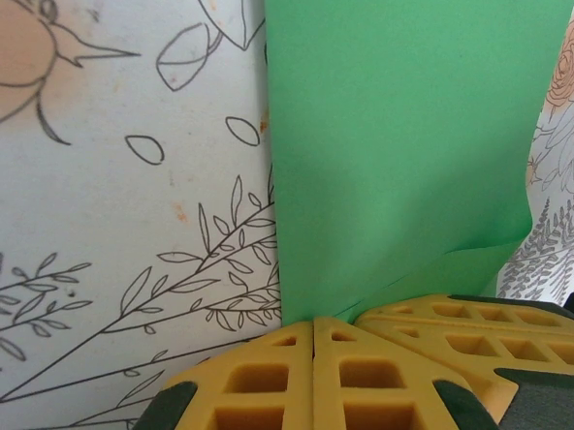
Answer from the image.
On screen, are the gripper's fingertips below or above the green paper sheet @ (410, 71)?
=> below
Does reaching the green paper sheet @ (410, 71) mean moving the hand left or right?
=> right
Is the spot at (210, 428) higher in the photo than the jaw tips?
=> no
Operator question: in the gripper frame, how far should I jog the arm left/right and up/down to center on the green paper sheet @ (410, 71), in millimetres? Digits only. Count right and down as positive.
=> [19, -62]
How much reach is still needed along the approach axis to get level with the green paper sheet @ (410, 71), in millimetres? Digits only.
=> 13
